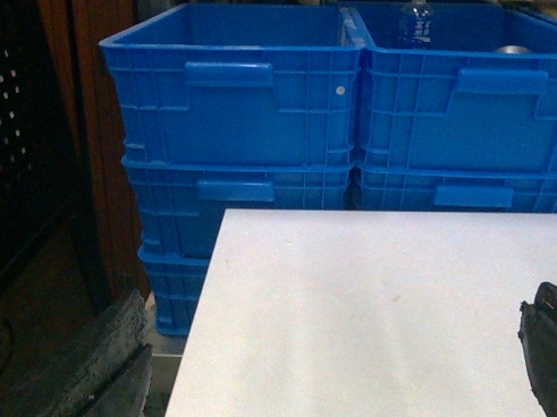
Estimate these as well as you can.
what is distance of the spot at pixel x=508, y=43 to the camera
[A] 85.9 centimeters
[B] 44.6 centimeters
[C] 165.5 centimeters
[D] 318.9 centimeters
=> A
Is it the case that the spot at pixel x=20, y=49 lies farther from the camera than the spot at pixel x=438, y=236?
[A] No
[B] Yes
=> B
From this vantage point, how far off is the spot at pixel x=247, y=112?
[A] 33.5 centimeters
[B] 57.8 centimeters
[C] 19.5 centimeters
=> B
ok so the spot at pixel x=83, y=254 and the spot at pixel x=36, y=238, which one is further away from the camera in this shot
[A] the spot at pixel x=36, y=238
[B] the spot at pixel x=83, y=254
=> B
